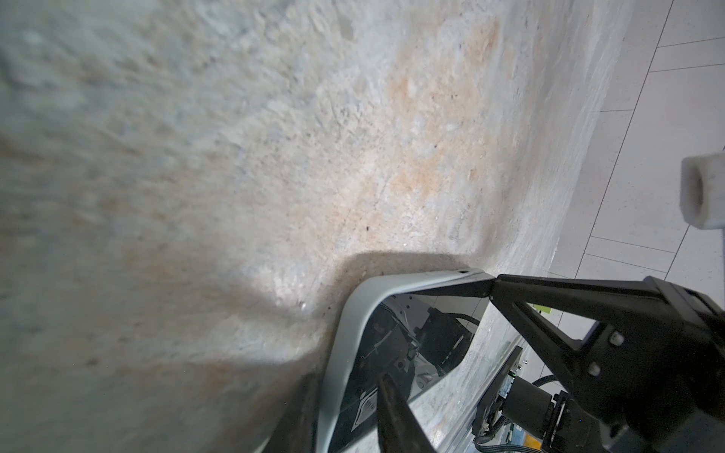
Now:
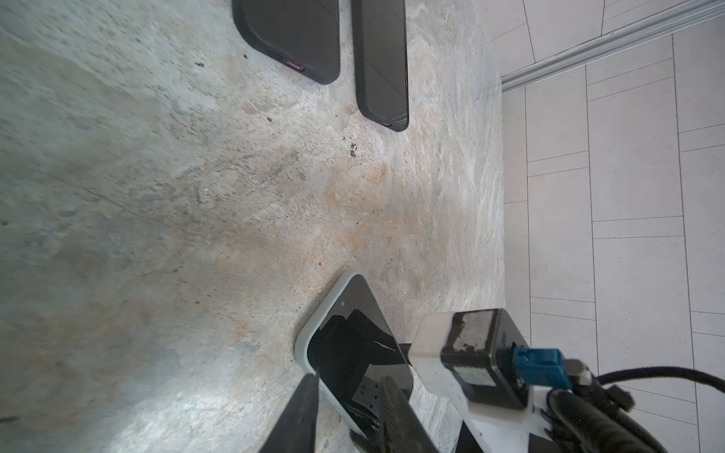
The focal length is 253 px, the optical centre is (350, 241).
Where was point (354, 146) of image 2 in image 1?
out of view
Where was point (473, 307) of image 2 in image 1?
[531, 251]
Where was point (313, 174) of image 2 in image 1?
[373, 27]
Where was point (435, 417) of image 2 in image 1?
[470, 372]
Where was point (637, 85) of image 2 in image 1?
out of view
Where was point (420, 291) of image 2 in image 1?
[490, 244]
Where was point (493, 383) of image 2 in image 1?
moved
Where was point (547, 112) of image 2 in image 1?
out of view
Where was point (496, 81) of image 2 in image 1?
out of view
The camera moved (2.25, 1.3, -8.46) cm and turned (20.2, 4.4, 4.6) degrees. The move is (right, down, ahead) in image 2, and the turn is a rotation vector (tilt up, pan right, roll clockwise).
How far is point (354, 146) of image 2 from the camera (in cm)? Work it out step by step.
Same point in image 1: out of view, so can't triangulate
Depth by eye ≈ 20.9 cm
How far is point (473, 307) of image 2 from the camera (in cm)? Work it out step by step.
Same point in image 1: (531, 251)
Lens distortion: small
With the camera's turn undone = (531, 251) rotated by (-20.2, -4.4, -4.6) degrees = (518, 328)
Parallax in x = 518 - 473 = 45 px
Pixels from centre = 518 - 350 = 168 px
Depth = (focal length · move right - pixels from centre · move ahead) / parallax = (253 · 2.25 - 168 · (-8.46)) / 45 = (569.25 - (-1421.28)) / 45 = 1990.53 / 45 = 44.2 cm
